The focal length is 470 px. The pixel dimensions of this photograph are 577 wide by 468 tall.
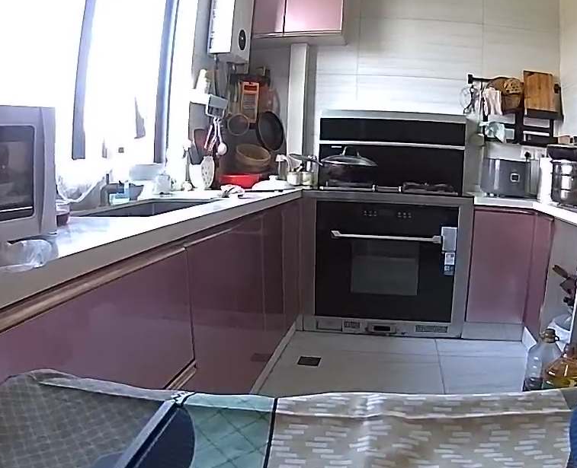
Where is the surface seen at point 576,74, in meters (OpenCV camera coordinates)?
(1.612, -0.972, 2.239)

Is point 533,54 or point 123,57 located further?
point 533,54

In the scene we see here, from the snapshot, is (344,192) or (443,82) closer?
(344,192)

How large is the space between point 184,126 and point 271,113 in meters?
0.75

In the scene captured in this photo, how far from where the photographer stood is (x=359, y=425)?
0.36m

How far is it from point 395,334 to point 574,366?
44.81 inches

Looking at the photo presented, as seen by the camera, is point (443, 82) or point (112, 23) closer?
point (112, 23)

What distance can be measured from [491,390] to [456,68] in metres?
1.94

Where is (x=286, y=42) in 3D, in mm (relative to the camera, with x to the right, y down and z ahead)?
(-48, -1200, 2782)

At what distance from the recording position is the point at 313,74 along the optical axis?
9.441 feet

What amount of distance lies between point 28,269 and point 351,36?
104.79 inches

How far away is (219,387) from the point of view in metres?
1.38

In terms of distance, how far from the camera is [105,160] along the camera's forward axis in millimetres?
1496

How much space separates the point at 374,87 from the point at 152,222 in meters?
2.11

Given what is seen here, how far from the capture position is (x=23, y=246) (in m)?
0.59

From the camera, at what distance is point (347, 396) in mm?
401

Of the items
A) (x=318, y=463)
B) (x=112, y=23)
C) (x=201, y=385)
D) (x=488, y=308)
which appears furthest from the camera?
(x=488, y=308)

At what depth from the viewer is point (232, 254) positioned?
4.947 feet

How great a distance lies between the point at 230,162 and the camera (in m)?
2.73

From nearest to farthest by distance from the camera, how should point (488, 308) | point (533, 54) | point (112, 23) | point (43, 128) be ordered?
point (43, 128)
point (112, 23)
point (488, 308)
point (533, 54)

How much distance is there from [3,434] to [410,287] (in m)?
2.27

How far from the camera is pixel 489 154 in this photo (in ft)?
8.68

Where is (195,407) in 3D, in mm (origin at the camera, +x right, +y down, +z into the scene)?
(-86, 149, 388)
